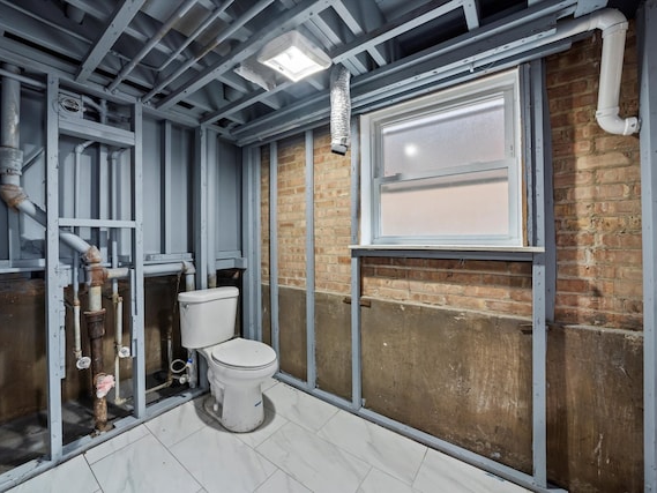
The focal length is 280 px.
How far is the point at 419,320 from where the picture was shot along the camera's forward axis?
5.77 feet

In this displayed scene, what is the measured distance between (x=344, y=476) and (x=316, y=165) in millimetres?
1972

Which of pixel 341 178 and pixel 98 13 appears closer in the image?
pixel 98 13

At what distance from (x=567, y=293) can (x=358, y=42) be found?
1.58 metres

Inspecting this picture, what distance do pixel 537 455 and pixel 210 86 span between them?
9.67 feet

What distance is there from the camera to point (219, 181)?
2537 millimetres

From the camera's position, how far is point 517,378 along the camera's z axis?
4.84 feet

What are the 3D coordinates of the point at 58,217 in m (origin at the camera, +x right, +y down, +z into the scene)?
(-1.52, -0.16, 1.60)

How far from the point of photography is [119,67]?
5.65 ft

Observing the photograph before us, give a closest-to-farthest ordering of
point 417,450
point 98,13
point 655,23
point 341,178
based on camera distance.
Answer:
point 655,23, point 98,13, point 417,450, point 341,178

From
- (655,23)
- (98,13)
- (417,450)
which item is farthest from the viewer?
(417,450)

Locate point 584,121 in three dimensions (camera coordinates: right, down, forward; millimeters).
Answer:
(1182, -575, 1311)

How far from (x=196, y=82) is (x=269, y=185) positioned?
3.10 ft

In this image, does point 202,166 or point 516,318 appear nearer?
point 516,318

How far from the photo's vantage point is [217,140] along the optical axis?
249 cm

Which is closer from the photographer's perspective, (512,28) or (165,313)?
(512,28)

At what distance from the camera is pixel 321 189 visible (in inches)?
86.0

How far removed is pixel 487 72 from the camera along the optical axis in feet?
4.86

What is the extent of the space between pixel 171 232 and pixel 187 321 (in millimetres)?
726

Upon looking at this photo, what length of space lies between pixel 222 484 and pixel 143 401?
2.85ft

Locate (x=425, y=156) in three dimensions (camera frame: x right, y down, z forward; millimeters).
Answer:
(615, -571, 1800)

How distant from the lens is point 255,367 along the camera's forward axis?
1751 millimetres

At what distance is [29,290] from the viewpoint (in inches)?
70.4
